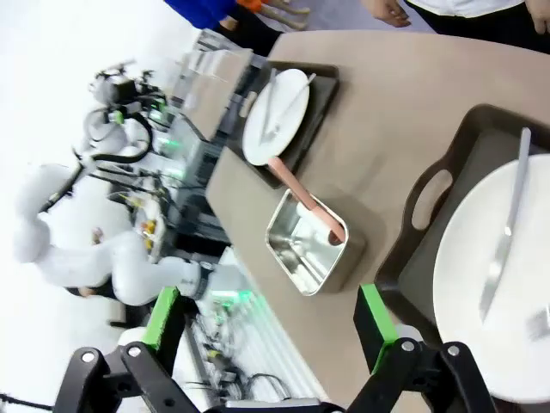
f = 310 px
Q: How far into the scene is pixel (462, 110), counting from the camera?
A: about 0.364 m
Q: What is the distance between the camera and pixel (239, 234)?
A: about 0.780 m
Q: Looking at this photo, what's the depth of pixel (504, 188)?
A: about 0.280 m
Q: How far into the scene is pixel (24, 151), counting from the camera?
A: about 3.402 m
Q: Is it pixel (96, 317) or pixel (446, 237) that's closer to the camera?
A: pixel (446, 237)
